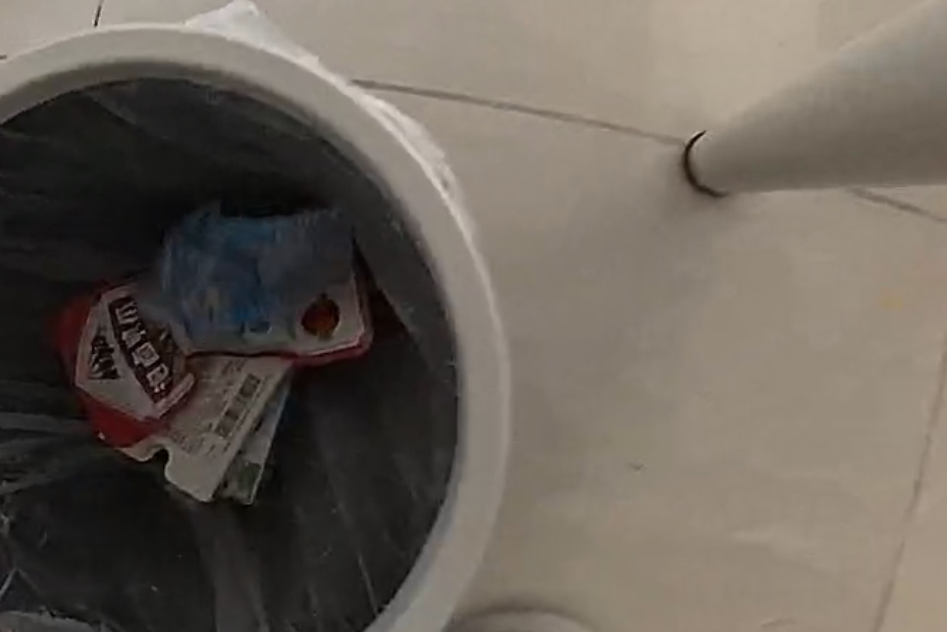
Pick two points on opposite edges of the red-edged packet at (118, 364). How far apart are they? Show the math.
True span: about 5.3 cm
Edge pixels: (75, 386), (175, 336)
Span in pixels = sqrt((175 - 75)^2 + (386 - 336)^2) = 112 px
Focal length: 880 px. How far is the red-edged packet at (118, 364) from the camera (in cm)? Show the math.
Depth = focal length * true span / span in pixels = 880 * 5.3 / 112 = 41.6 cm
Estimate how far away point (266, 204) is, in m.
0.391
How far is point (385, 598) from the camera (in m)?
0.274
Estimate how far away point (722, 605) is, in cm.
49.0
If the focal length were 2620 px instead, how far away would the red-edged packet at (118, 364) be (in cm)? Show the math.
Depth = focal length * true span / span in pixels = 2620 * 5.3 / 112 = 124.0 cm
